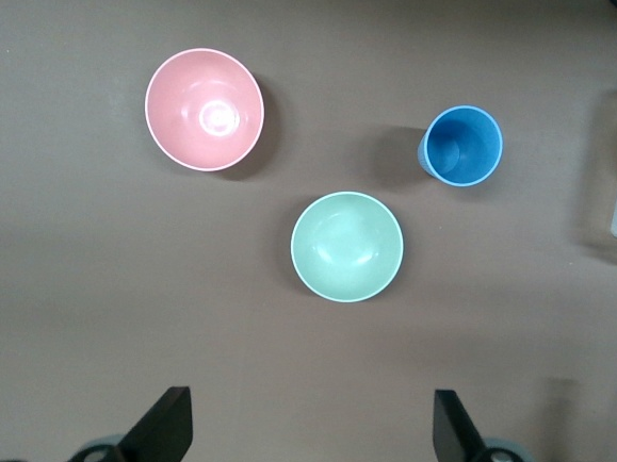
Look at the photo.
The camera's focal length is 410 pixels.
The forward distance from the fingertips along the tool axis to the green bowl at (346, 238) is 38.7 cm.
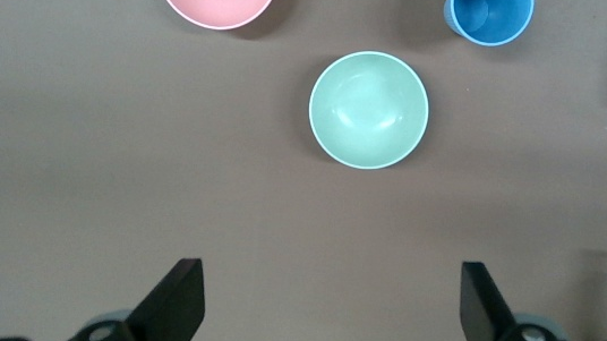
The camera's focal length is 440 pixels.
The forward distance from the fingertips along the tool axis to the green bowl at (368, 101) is 38.7 cm.
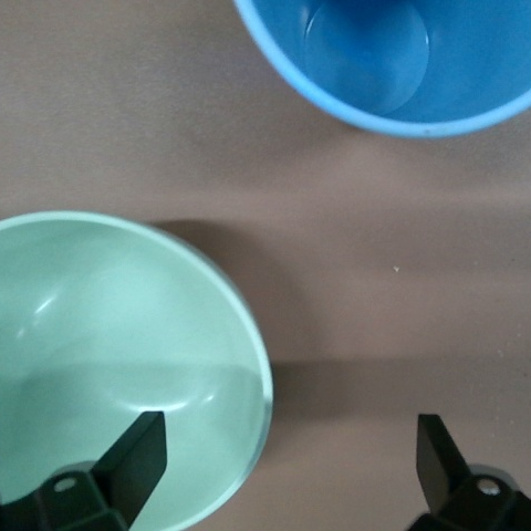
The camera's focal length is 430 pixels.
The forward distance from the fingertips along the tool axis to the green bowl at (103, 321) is 4.2 cm.
